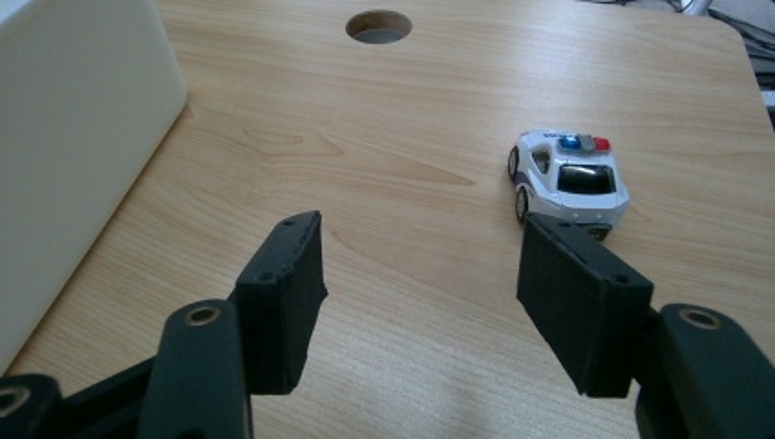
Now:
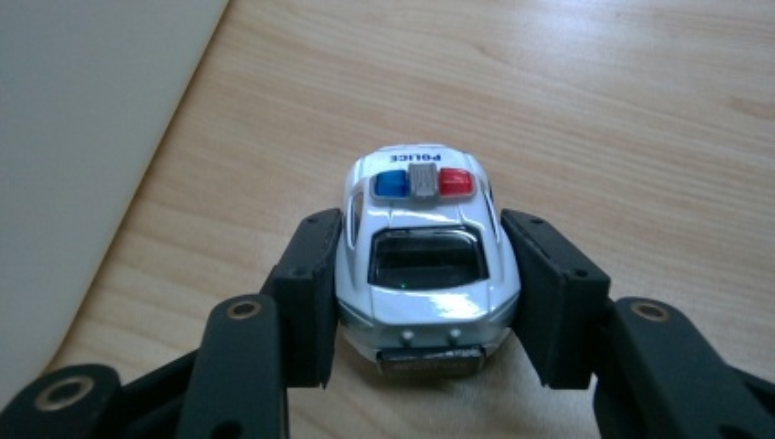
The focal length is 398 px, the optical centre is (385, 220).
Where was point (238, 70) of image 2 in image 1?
[128, 247]
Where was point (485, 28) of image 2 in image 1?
[343, 213]
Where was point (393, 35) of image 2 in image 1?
[266, 218]
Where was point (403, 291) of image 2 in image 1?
moved
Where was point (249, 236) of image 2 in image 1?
hidden
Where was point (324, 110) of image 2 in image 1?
[191, 291]
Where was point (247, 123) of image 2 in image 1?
[123, 302]
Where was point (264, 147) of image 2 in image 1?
[131, 327]
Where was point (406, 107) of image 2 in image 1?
hidden
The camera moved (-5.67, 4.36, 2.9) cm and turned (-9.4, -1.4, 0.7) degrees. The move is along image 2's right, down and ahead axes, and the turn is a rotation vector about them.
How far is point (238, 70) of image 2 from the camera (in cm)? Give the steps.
In image 1: (128, 247)
Lens distortion: small
Corrected for the turn = (128, 247) rotated by (9.4, 1.4, -0.7) degrees = (141, 185)
Shift in y = 185 − 70 = 115 px
Pixels from centre = 185 − 220 = -35 px
Depth = (focal length × move down − pixels from centre × move ahead) / shift = (398 × 4.36 − (-35) × 2.9) / 115 = (1735.28 − (-101.5)) / 115 = 1836.78 / 115 = 16.0 cm
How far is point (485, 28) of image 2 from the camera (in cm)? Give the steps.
In image 1: (343, 213)
Lens distortion: small
Corrected for the turn = (343, 213) rotated by (9.4, 1.4, -0.7) degrees = (352, 147)
Shift in x = 352 − 485 = -133 px
Pixels from centre = 352 − 385 = -33 px
Depth = (focal length × move right − pixels from centre × move ahead) / shift = (398 × (-5.67) − (-33) × 2.9) / (-133) = (-2256.66 − (-95.7)) / (-133) = -2160.96 / (-133) = 16.2 cm
